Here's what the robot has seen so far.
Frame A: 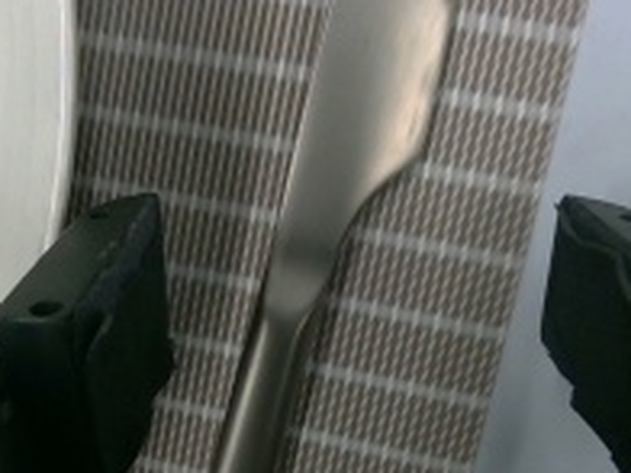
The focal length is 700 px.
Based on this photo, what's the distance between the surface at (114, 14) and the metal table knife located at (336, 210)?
5.4 cm
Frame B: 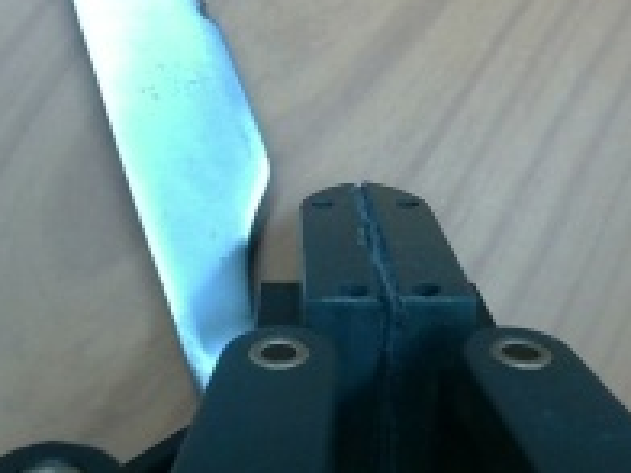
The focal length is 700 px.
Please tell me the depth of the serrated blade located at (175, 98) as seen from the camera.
11.2 cm
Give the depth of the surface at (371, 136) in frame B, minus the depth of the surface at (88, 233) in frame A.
2.4 cm
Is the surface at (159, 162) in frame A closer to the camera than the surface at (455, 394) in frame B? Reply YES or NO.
NO
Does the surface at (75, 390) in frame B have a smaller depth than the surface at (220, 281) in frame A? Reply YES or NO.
YES
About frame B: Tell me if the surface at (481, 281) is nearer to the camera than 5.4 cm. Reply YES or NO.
NO
